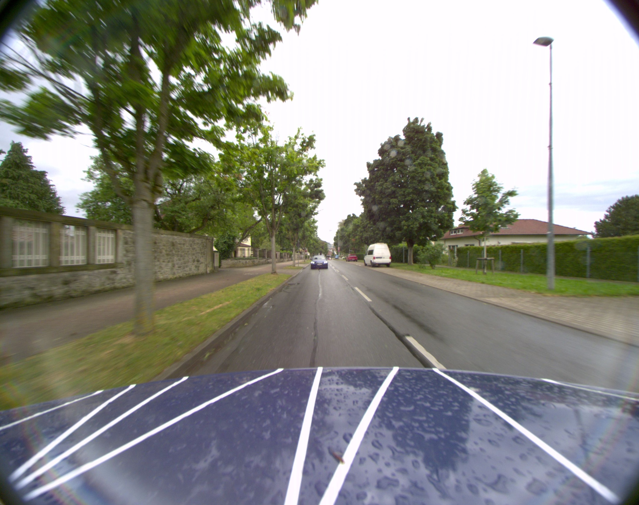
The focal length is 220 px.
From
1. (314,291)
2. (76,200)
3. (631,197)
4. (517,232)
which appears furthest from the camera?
(631,197)

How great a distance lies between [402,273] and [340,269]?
22.9 feet

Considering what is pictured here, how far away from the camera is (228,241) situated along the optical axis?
22.0m

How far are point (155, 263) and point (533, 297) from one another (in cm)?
1459

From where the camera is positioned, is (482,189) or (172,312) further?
(482,189)

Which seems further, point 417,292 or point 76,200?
point 76,200

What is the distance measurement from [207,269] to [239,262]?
363 inches

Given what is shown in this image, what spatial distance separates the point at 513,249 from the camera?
15896 mm

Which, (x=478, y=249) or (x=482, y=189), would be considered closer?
(x=482, y=189)

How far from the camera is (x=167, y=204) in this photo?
13.7 metres

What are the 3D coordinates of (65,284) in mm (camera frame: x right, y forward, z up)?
(-7347, 6455, -846)

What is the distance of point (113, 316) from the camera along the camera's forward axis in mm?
5295

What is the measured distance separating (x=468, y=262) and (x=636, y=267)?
1133cm

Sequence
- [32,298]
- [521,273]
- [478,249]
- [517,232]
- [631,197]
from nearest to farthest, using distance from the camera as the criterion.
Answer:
[32,298], [521,273], [478,249], [517,232], [631,197]

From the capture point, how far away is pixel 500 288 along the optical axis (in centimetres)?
910

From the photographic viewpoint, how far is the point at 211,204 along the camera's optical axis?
13691mm

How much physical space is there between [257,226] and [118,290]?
17.8 metres

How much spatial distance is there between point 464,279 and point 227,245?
1960 cm

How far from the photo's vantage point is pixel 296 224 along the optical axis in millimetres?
23717

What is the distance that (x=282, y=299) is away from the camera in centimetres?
845

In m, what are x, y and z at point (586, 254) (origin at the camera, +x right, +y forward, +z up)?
(13.55, 11.45, 0.05)

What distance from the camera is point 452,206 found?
20.9 meters

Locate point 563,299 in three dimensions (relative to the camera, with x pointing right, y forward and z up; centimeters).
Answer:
(745, 689, -138)
